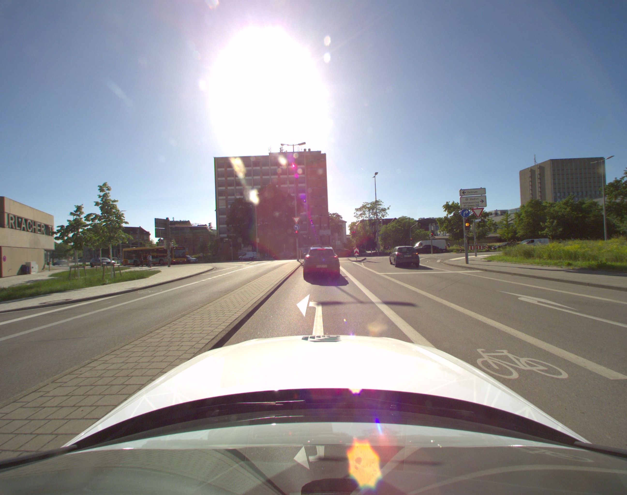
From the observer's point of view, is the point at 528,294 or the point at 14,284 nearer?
the point at 528,294

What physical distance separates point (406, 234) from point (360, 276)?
43278 mm

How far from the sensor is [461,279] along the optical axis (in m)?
10.4

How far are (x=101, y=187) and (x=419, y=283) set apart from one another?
19.1 metres

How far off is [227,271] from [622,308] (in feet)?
59.7

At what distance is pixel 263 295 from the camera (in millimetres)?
6910

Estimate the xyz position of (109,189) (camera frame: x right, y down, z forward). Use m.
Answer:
(-13.14, -3.52, 14.82)

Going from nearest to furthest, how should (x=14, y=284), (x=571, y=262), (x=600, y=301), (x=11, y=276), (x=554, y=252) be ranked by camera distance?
(x=600, y=301) → (x=571, y=262) → (x=554, y=252) → (x=14, y=284) → (x=11, y=276)

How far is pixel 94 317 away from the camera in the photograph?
589cm

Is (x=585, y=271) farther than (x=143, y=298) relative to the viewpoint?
Yes

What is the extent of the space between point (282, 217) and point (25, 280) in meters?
56.3

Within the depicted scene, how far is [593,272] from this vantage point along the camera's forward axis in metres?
9.81

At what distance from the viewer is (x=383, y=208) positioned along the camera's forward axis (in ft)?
261

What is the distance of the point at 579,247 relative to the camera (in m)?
13.3

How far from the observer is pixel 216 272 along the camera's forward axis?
16886 mm

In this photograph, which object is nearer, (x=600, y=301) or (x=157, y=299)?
(x=600, y=301)

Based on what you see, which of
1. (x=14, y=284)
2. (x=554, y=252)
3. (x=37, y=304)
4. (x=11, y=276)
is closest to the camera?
(x=37, y=304)

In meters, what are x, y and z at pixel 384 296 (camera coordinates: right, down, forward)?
(2.02, 1.52, 7.07)

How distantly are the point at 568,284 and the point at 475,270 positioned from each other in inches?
201

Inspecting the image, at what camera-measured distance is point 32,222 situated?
27.1m

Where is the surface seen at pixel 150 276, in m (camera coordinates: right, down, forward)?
(-11.91, 2.12, 16.64)

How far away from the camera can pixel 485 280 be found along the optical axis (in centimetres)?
996

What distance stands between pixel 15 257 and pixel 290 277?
31.2m
